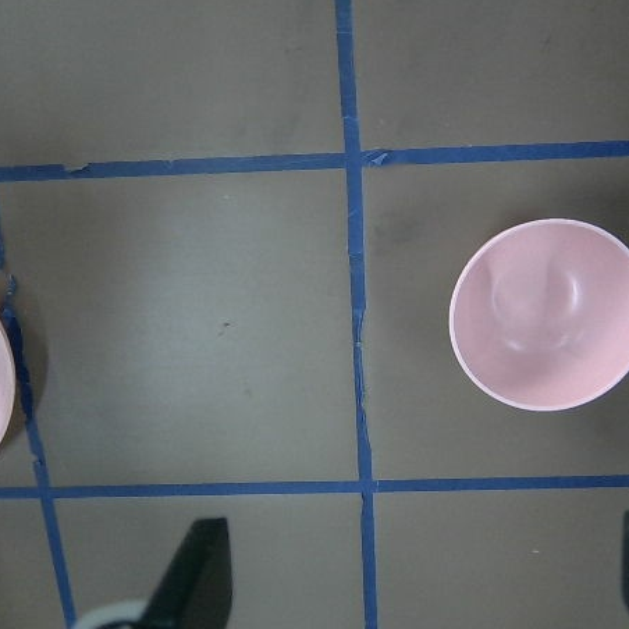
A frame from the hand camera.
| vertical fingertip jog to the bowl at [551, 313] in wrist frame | 1.8cm up |
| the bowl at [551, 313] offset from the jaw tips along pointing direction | 28.2cm |
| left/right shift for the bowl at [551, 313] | 10.6cm to the right |
